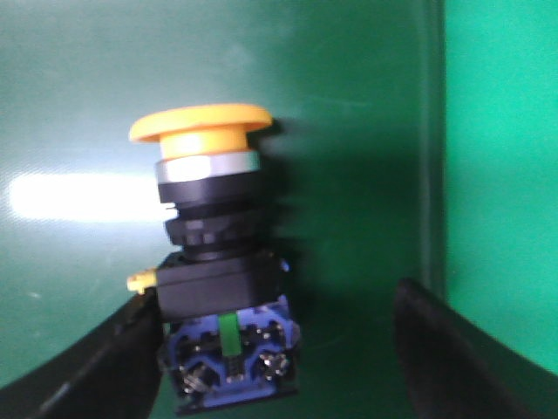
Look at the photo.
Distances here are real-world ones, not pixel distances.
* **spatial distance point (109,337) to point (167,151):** 4.5 cm.
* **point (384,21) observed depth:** 13.9 cm.
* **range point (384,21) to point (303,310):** 9.7 cm.
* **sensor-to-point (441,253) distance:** 14.3 cm.
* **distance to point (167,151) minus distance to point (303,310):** -3.6 cm.
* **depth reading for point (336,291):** 14.2 cm.
